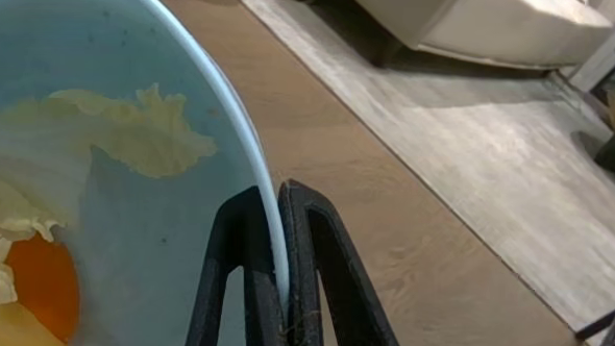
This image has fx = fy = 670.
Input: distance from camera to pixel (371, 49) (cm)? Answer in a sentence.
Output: I'd say 260 centimetres.
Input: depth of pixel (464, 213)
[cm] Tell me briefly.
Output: Approximately 198 centimetres.
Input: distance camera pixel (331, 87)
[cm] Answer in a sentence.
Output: I'd say 211 centimetres.
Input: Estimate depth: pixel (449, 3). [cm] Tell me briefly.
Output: Close to 216 centimetres.
